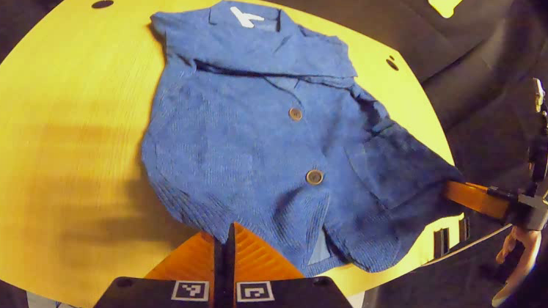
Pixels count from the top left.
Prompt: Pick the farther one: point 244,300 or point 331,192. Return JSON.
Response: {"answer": "point 331,192"}

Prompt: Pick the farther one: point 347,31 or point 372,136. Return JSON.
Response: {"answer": "point 347,31"}

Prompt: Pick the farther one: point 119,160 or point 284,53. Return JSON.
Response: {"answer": "point 284,53"}

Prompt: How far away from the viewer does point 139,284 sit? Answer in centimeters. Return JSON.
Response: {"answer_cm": 6.4}

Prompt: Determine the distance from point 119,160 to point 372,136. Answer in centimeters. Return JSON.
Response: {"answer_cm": 39.0}

